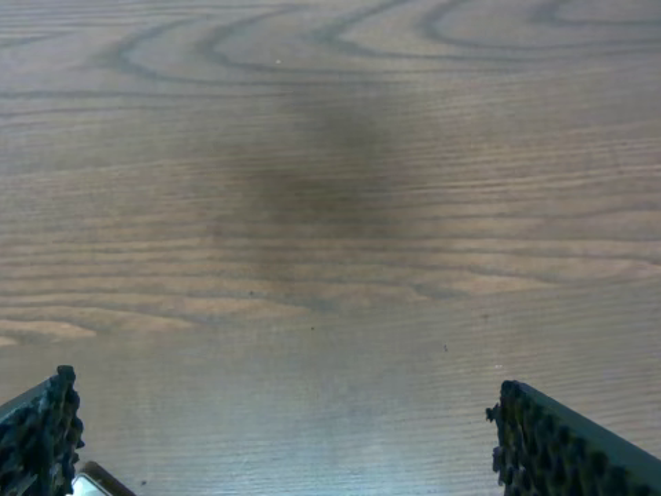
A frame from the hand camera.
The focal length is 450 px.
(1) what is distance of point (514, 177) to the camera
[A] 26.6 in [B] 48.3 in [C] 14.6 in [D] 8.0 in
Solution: C
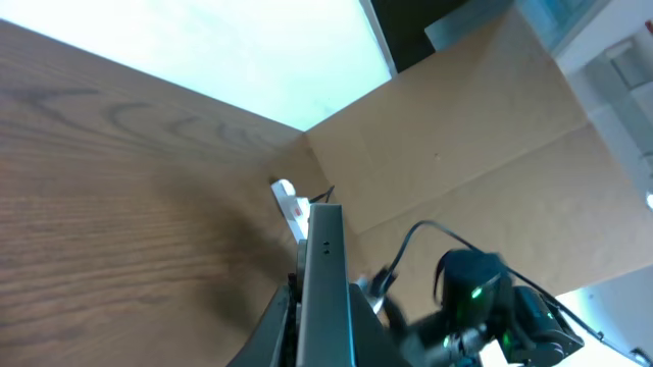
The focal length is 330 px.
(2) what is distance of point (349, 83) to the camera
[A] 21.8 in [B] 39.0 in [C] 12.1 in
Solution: B
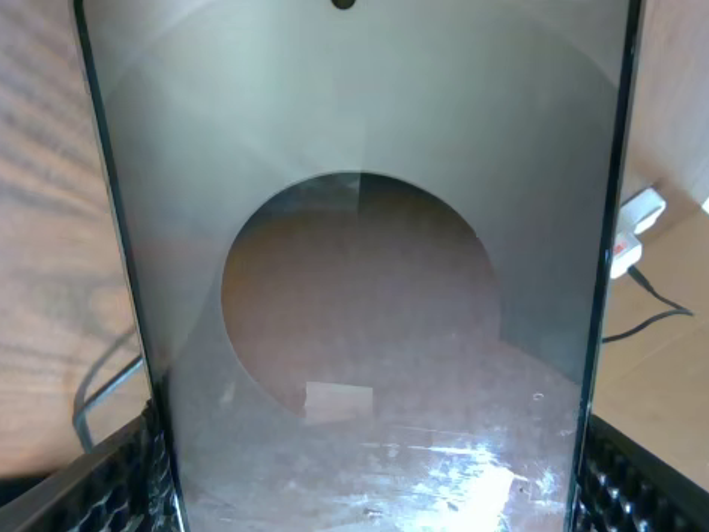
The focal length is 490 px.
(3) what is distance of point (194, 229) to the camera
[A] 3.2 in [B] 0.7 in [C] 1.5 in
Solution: A
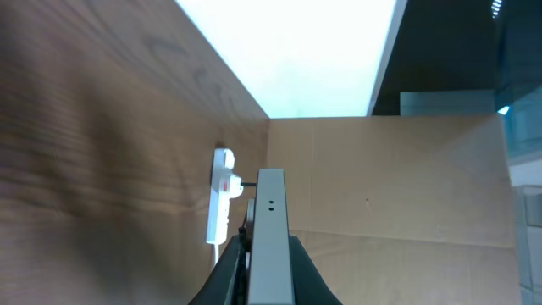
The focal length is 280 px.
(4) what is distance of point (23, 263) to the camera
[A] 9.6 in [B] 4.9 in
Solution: A
